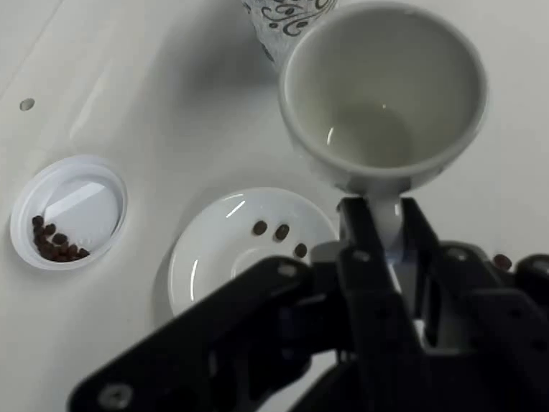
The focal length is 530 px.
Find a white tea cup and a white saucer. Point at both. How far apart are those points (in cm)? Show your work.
White tea cup: pixel (386, 70), depth ≈ 18.4 cm
White saucer: pixel (190, 257), depth ≈ 37.1 cm
Difference across the image ≈ 14.2 cm
Depth difference = 37.1 - 18.4 = 18.7 cm
Distance = sqrt(difference across the image^2 + depth difference^2) = sqrt(14.2^2 + 18.7^2) = 23.5 cm
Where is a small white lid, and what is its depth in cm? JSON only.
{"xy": [106, 193], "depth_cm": 42.0}
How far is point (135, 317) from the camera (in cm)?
37.0
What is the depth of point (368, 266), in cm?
12.3
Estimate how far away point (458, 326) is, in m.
0.108
